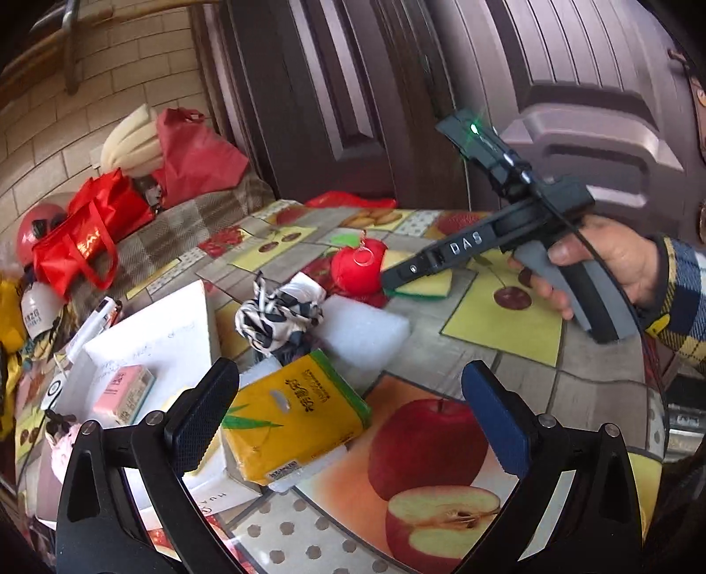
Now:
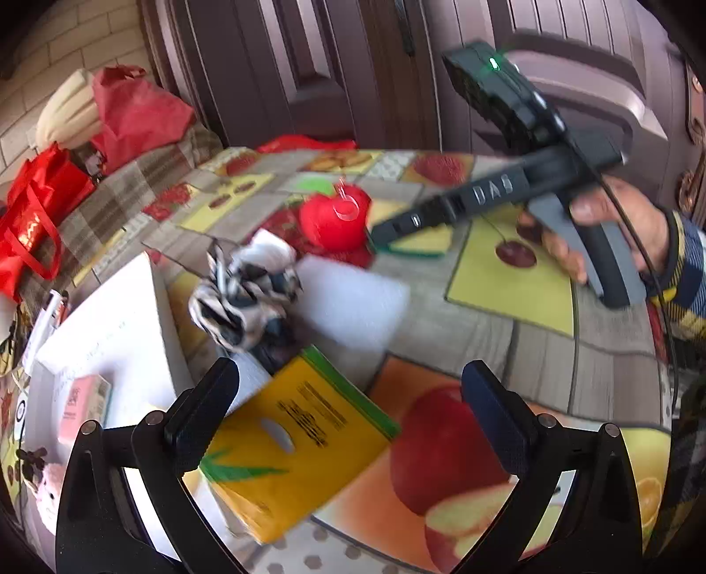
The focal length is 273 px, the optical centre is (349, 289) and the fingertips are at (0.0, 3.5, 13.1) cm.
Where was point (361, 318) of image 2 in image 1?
[366, 342]
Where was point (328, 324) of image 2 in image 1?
[340, 346]
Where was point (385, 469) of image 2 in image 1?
[365, 457]
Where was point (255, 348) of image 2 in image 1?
[279, 352]
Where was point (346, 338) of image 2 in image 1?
[352, 358]
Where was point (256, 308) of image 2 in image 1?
[285, 323]
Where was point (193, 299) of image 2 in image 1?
[238, 311]
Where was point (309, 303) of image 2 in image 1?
[327, 329]
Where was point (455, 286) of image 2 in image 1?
[451, 323]
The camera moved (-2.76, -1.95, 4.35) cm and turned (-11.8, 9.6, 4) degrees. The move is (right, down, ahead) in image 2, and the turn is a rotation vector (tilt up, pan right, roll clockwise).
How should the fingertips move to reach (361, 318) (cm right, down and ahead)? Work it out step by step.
Same point in image 1: (366, 342)
Lens distortion: small
Without the rotation = (366, 342) rotated by (11.8, -9.6, -4) degrees = (322, 285)
Parallax in x = 322 − 361 = -39 px
Pixels from centre = 322 − 349 = -27 px
Depth = (focal length × move right − pixels from centre × move ahead) ÷ parallax = (273 × (-2.76) − (-27) × 4.35) ÷ (-39) = (-753.48 − (-117.45)) ÷ (-39) = -636.03 ÷ (-39) = 16.3 cm
Right of the camera = (x − centre x) × depth ÷ focal length = (361 − 349) × 16.3 ÷ 273 = 0.7 cm
Down from the camera = (y − centre y) × depth ÷ focal length = (318 − 289) × 16.3 ÷ 273 = 1.7 cm
From the fingertips = (right, down, depth) − fingertips = (0.7, 1.7, 16.3) − (0.0, 3.5, 13.1) = (0.7, -1.8, 3.2) cm
Is that point where the fingertips would close? no
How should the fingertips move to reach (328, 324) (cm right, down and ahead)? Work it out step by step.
Same point in image 1: (340, 346)
Lens distortion: small
Without the rotation = (340, 346) rotated by (11.8, -9.6, -4) degrees = (296, 291)
Parallax in y = 291 − 324 = -33 px
Pixels from centre = 291 − 289 = 2 px
Depth = (focal length × move down − pixels from centre × move ahead) ÷ parallax = (273 × (-1.95) − 2 × 4.35) ÷ (-33) = (-532.35 − 8.7) ÷ (-33) = -541.05 ÷ (-33) = 16.4 cm
Right of the camera = (x − centre x) × depth ÷ focal length = (328 − 349) × 16.4 ÷ 273 = -1.3 cm
Down from the camera = (y − centre y) × depth ÷ focal length = (324 − 289) × 16.4 ÷ 273 = 2.1 cm
From the fingertips = (right, down, depth) − fingertips = (-1.3, 2.1, 16.4) − (0.0, 3.5, 13.1) = (-1.3, -1.4, 3.3) cm
Is that point where the fingertips would close? no
